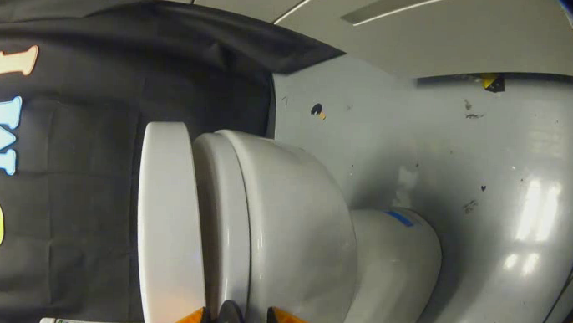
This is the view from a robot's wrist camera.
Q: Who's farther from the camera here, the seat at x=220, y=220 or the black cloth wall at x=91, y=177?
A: the black cloth wall
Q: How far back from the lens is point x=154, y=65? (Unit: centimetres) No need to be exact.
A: about 92cm
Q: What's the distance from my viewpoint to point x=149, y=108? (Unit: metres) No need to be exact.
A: about 0.91m
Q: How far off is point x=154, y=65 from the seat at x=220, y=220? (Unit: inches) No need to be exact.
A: about 40in
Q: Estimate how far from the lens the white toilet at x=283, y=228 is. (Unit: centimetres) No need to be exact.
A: about 15cm
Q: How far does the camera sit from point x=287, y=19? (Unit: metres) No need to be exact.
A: about 0.30m
